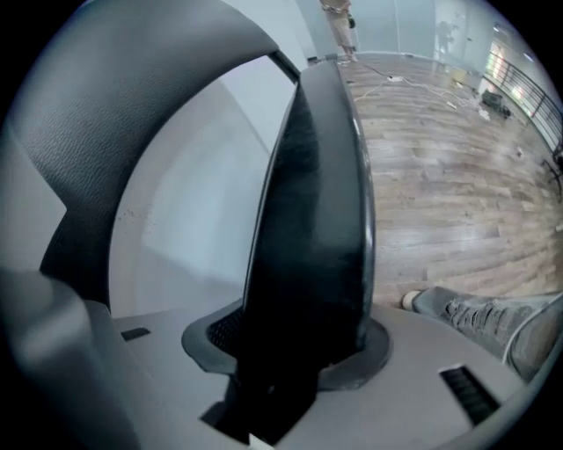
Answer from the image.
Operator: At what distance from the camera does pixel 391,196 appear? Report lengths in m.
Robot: The camera sees pixel 391,196 at a depth of 0.60 meters.
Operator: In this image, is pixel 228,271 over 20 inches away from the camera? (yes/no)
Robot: No
